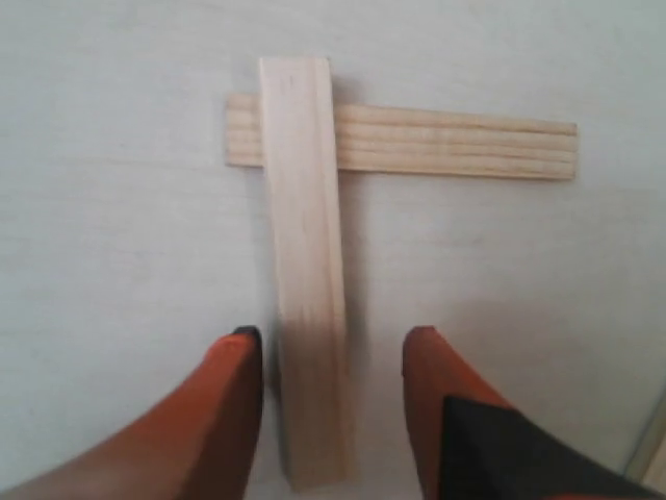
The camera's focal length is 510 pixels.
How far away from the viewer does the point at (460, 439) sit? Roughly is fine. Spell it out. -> Three inches.
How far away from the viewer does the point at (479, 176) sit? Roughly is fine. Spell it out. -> Six inches.
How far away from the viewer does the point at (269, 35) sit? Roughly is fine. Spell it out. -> Five inches.
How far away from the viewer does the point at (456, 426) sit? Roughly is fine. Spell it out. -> Three inches.
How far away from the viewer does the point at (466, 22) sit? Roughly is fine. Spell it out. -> Six inches.
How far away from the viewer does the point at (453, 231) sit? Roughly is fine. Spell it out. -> Six inches.
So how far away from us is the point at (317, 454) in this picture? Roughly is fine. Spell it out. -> Five inches.
